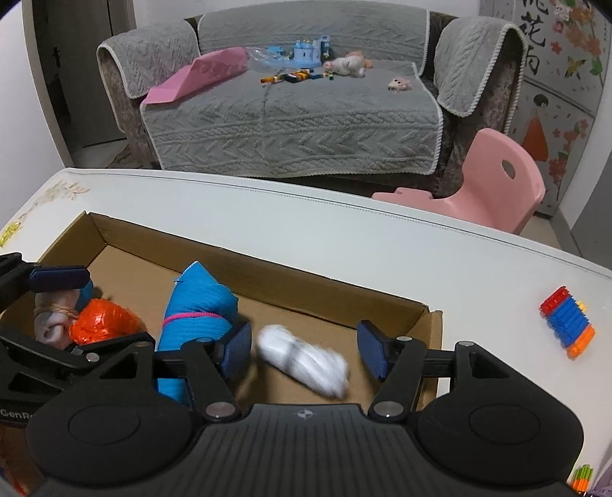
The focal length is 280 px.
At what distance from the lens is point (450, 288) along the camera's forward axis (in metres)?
0.220

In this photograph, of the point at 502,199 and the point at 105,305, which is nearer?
the point at 105,305

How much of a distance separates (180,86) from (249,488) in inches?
44.37

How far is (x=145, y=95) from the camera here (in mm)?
946

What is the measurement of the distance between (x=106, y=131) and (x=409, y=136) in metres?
2.192

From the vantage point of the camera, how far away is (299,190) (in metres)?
0.310

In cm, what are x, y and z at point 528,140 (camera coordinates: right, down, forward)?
(87.8, -47.2, 77.9)

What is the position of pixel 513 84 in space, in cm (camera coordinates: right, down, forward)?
(61.5, -51.7, 53.8)

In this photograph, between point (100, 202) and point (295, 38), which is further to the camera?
point (295, 38)

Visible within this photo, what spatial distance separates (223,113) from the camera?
0.874 meters

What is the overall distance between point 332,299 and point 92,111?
246.3 cm

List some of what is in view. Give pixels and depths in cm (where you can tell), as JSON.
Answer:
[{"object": "tabletop", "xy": [344, 237], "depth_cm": 26.0}, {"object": "cardboard box", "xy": [432, 344]}]

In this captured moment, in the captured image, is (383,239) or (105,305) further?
(383,239)

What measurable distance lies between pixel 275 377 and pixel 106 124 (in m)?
2.394

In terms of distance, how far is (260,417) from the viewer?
0.179 ft

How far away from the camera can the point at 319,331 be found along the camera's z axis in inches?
7.65

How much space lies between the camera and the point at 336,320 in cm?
19.4

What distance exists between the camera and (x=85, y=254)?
232mm
